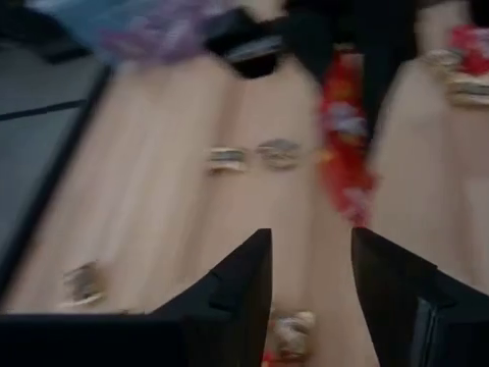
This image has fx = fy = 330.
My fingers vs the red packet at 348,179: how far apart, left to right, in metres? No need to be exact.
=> right: 0.02
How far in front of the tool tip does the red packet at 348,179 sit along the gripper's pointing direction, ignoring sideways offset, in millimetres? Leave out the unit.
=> 43
